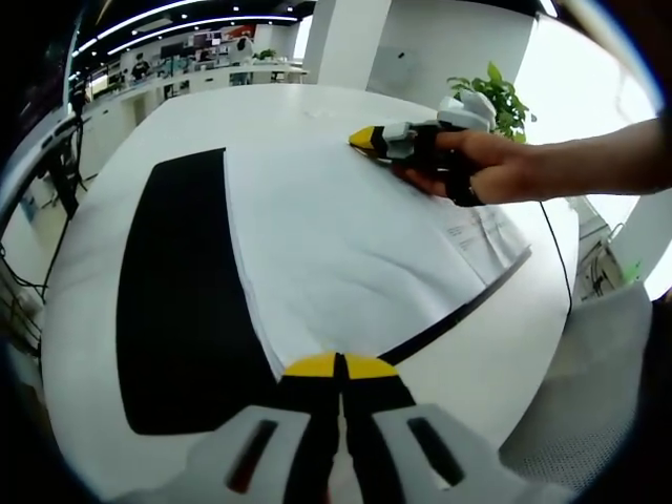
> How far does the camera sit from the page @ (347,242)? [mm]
179 mm.
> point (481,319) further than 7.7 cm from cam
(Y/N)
Y.
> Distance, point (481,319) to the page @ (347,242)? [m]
0.138 m.
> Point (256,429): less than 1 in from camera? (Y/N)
N.
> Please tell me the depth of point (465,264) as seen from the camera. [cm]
18.7 cm.
